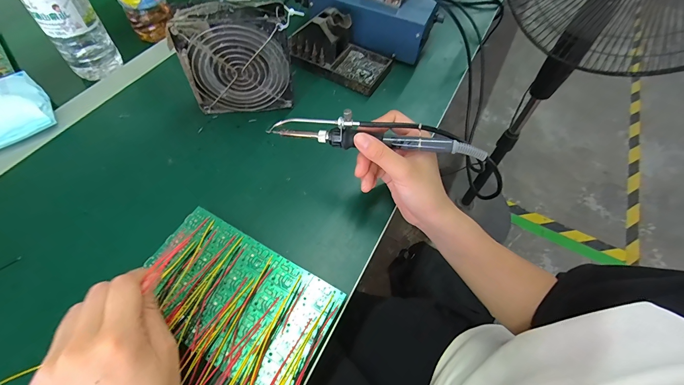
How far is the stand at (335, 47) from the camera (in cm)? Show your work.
Opposite edges: (304, 23), (373, 92)
True span parallel to the image plane ≈ 13.8 cm
Apparent span = √((373 − 304)² + (92 − 23)²) = 98 px
Focal length ≈ 310 px
Distance = focal length × true span / apparent span = 310 × 13.8 / 98 = 43.7 cm
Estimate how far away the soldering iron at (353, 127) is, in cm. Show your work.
Opposite edges: (266, 131), (485, 151)
True span parallel to the image plane ≈ 21.0 cm
Apparent span = √((485 − 266)² + (151 − 131)²) = 220 px
Distance = focal length × true span / apparent span = 310 × 21.0 / 220 = 29.6 cm
